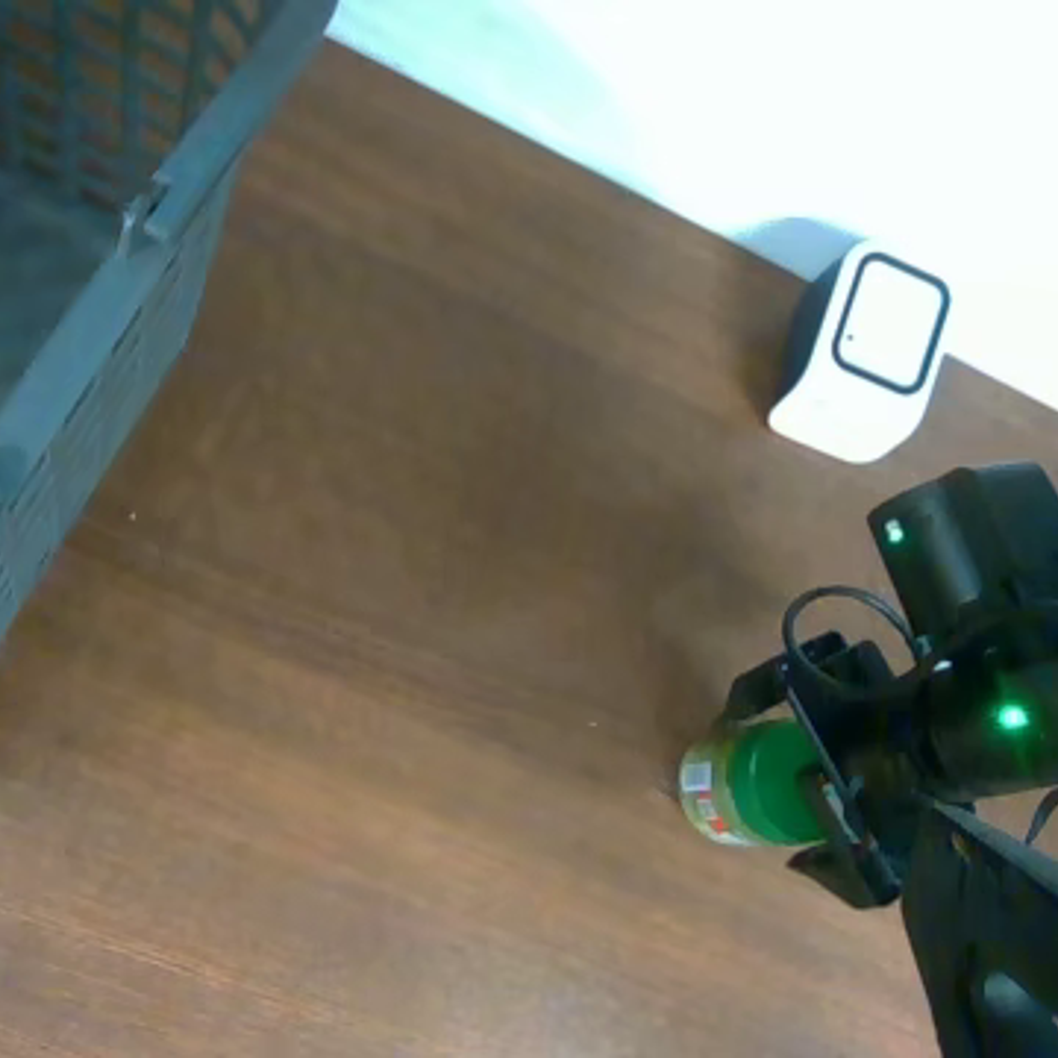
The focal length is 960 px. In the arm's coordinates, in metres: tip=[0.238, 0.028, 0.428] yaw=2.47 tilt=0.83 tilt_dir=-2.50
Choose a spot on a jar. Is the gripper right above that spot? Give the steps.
Jar: pixel (750, 792)
Spot straight below the gripper: (215, 863)
Offset right in the image ≈ 0.259 m
Offset up in the image ≈ 0.036 m
Image right, in the arm's axes = (cos(yaw), sin(yaw)) = (cos(2.47), sin(2.47)) = (-0.783, 0.622)
Image up, in the arm's axes = (-sin(yaw), cos(yaw)) = (-0.622, -0.783)
Move = offset right × image right + offset up × image up = 0.259 × (-0.783, 0.622) + 0.036 × (-0.622, -0.783) = (-0.225, 0.133) m
Goal = tip + move = (0.238, 0.028) + (-0.225, 0.133) = (0.013, 0.161) m
Length of the move = √((-0.225)² + 0.133²) = 0.261 m
Lined up (within 0.02 m)? 0.261 ≥ 0.02, so no
